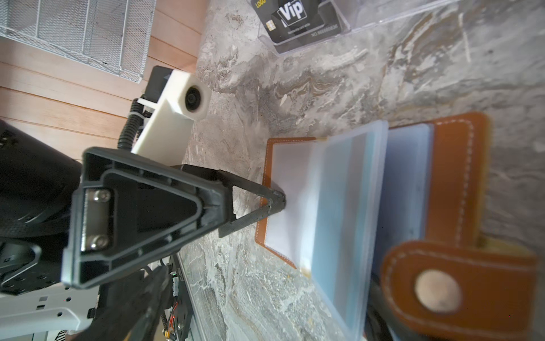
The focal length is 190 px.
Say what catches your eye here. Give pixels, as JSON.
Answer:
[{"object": "blank clear sleeve", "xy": [290, 177]}, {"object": "card holder", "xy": [454, 177]}]

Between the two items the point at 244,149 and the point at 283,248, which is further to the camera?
the point at 244,149

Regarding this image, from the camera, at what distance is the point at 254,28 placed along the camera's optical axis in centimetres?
29.0

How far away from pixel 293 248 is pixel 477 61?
152 mm

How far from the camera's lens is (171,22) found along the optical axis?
59.0 centimetres

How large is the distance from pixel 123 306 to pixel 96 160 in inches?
2.60

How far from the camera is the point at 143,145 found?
0.494ft

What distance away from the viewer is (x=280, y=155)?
0.190 m

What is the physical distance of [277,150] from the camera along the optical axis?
195 millimetres

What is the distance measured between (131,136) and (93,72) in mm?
556

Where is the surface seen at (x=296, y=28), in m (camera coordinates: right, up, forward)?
(0.034, 0.123, 0.179)

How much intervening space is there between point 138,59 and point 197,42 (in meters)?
0.226

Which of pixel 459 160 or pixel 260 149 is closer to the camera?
pixel 459 160

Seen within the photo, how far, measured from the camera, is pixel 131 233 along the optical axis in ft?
0.337

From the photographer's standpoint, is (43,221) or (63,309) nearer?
(43,221)

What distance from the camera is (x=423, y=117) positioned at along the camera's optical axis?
0.339ft

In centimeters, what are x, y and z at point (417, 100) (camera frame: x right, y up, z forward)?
(8.9, 3.5, 10.7)

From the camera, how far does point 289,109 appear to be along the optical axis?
0.196 meters
